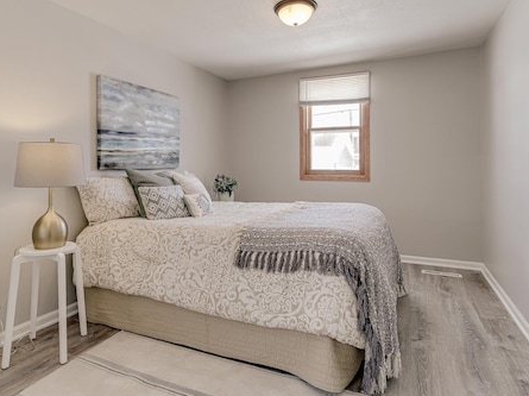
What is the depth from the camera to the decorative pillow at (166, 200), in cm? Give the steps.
Opposite edges: (138, 187), (189, 215)
Physical size across the view: about 45.8 cm
Size in pixels = sqrt((189 - 138)^2 + (215 - 187)^2) = 58 px
Focal length: about 350 px
Depth = focal length * physical size / size in pixels = 350 * 45.8 / 58 = 276.4 cm
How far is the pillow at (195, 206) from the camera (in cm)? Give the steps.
Opposite edges: (184, 201), (211, 201)
Physical size across the view: about 22.9 cm
Size in pixels = 211 - 184 = 27 px
Depth = focal length * physical size / size in pixels = 350 * 22.9 / 27 = 296.9 cm
